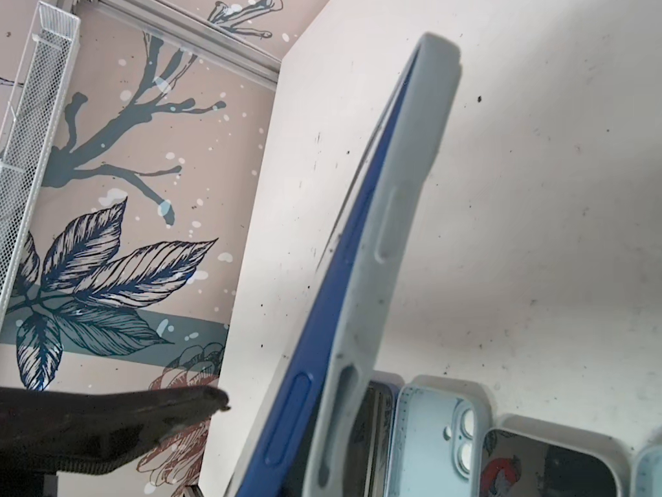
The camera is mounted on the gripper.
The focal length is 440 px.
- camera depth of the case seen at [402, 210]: 10 centimeters.
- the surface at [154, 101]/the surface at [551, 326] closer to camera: The surface at [551, 326].
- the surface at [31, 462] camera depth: 13 centimeters.
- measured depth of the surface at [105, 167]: 72 centimeters.
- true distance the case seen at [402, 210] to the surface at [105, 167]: 74 centimeters.
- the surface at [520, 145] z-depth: 27 centimeters.
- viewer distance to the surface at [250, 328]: 63 centimeters.
